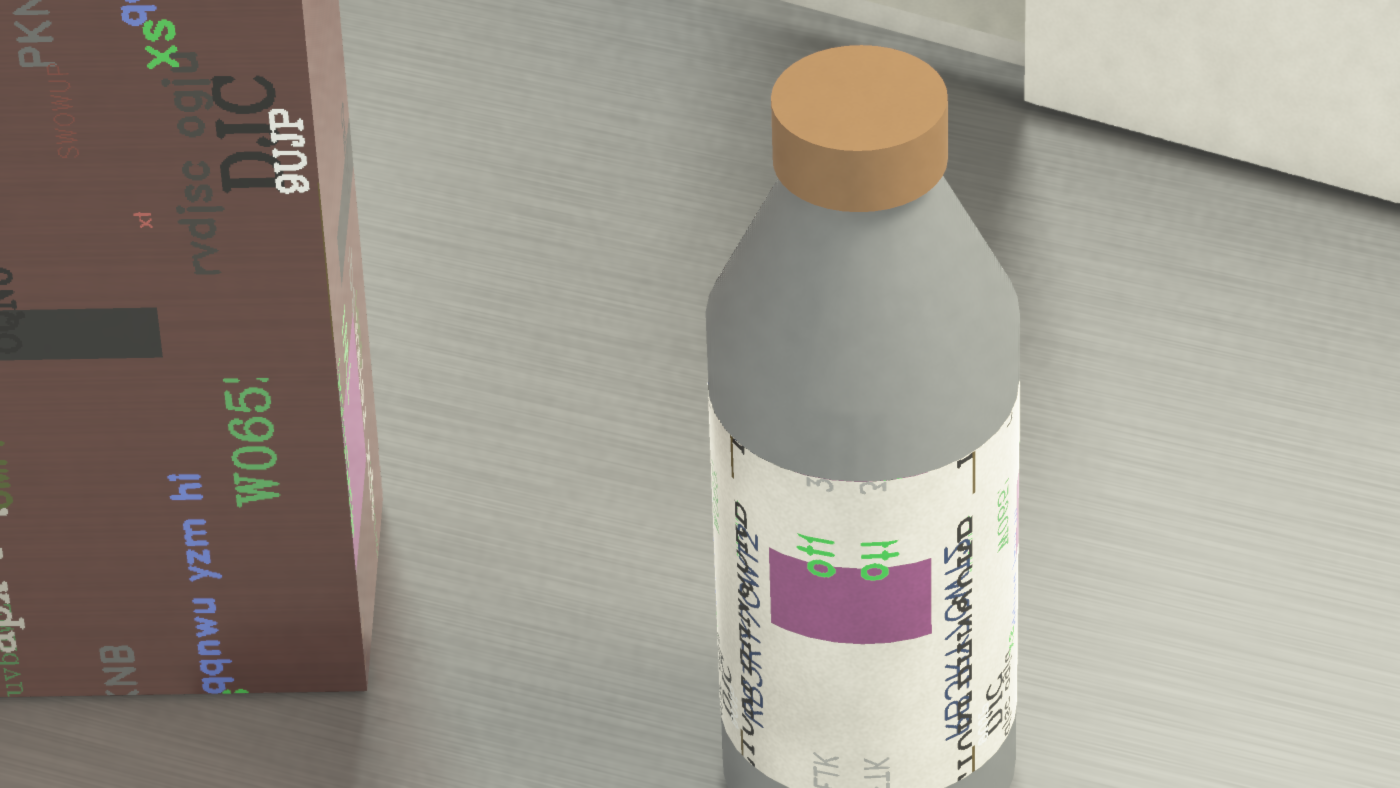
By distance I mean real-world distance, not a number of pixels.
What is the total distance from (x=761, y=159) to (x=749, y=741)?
0.204 metres

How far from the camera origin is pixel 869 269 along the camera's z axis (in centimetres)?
93.1

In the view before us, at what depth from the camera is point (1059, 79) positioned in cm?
117.0

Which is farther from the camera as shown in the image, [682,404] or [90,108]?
[682,404]

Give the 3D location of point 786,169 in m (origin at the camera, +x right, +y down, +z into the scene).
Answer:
(0.015, -0.038, 0.928)

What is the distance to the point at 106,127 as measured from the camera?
958 mm

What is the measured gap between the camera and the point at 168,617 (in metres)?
1.032

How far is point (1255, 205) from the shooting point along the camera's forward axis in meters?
1.153

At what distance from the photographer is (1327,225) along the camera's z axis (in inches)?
45.14

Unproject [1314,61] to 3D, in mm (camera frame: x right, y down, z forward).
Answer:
(127, -69, 1135)

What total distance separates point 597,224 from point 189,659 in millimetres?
162

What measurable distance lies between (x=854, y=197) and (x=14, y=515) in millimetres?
188

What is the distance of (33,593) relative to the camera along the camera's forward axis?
3.375 feet

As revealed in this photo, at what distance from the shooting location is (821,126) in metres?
0.922

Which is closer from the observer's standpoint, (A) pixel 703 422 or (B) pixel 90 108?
(B) pixel 90 108

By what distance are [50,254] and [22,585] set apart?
0.263 feet

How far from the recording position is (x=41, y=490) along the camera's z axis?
1.012 metres

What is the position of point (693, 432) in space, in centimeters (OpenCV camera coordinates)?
(-0.1, 0.8, 110.1)

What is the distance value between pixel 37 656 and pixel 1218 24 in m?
0.285

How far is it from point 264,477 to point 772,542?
10.5cm
